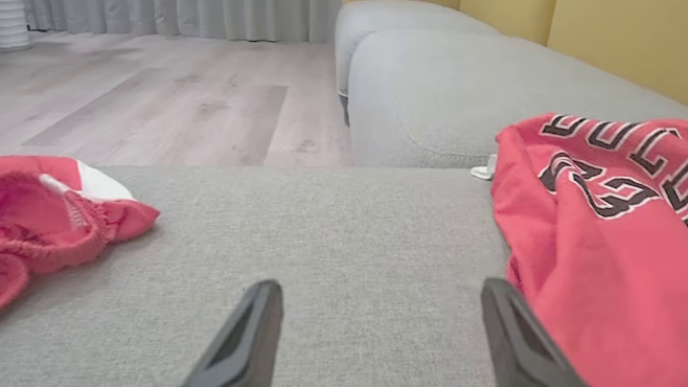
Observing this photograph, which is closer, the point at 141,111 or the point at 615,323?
the point at 615,323

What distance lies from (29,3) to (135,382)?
13.549ft

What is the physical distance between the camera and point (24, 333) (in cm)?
24.2

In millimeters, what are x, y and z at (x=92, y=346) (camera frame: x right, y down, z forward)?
(-115, 70, 234)

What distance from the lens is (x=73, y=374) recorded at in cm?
21.9

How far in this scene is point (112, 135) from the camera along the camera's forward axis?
67.30 inches

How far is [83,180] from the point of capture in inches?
13.98

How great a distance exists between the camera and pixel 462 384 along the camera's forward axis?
21.2cm

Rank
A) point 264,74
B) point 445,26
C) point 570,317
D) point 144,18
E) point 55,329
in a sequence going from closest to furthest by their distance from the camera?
point 570,317 < point 55,329 < point 445,26 < point 264,74 < point 144,18

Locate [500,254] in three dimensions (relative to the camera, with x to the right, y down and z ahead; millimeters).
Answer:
(96, 37, 306)

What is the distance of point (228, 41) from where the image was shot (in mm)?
3553

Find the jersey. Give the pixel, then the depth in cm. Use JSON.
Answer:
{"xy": [672, 264], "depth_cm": 25.7}

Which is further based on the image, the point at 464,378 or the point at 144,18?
the point at 144,18

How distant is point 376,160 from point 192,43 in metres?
2.900

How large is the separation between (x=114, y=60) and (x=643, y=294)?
2.999 metres

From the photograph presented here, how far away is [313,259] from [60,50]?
3.227 m

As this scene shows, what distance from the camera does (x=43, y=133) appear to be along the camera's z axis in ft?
5.578

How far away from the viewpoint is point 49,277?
0.932 ft
